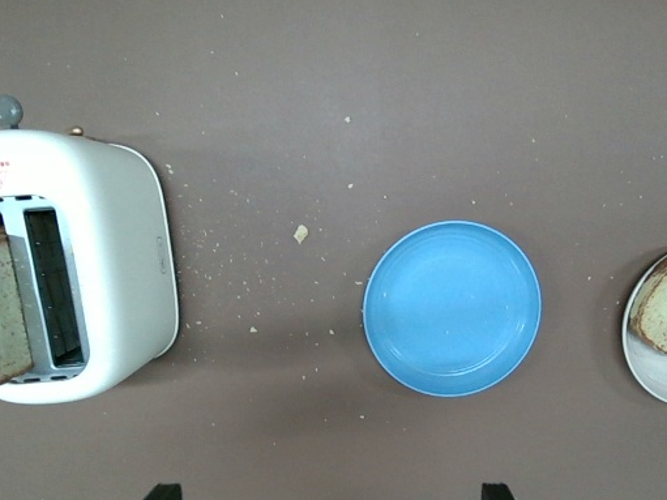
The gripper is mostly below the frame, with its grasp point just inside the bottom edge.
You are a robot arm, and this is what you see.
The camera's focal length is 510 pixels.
[request] I wonder which is closer to the gripper fingertips, the blue plate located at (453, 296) or the toaster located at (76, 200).
[reply] toaster
